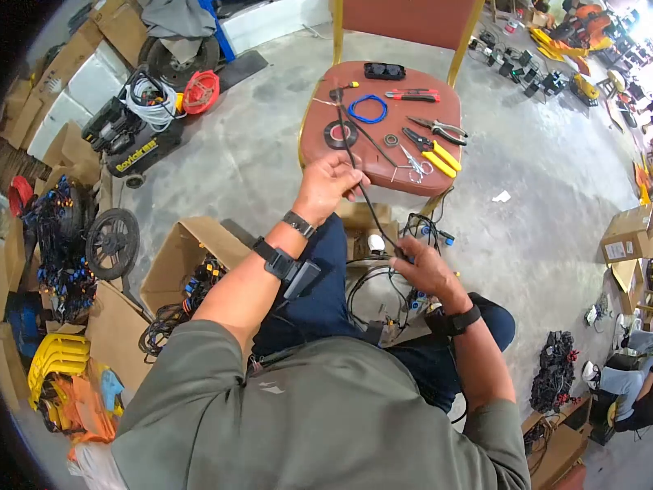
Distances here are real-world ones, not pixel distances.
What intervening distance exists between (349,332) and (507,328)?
1.197ft

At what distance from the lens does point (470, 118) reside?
0.964 metres

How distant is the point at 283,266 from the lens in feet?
1.183

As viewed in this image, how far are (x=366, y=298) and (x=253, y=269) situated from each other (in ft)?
2.171

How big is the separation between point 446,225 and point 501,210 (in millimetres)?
305

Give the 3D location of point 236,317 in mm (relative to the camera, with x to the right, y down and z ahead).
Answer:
(-131, 102, 333)

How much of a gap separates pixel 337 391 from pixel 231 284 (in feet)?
0.670

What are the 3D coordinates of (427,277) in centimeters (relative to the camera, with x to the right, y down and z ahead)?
(16.9, 5.5, 39.8)

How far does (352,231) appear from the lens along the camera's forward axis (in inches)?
37.83

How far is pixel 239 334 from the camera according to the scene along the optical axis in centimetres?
33.7

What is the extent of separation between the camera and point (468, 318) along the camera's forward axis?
355mm

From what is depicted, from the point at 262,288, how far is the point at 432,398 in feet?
1.419

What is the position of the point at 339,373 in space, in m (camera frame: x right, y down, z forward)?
(0.014, 0.174, 0.308)

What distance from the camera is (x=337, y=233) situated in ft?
1.585

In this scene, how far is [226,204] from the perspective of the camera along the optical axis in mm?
1032

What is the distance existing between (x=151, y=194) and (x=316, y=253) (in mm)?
1169

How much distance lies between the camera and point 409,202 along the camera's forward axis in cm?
99.6

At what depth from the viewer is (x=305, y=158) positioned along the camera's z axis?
54.7 centimetres
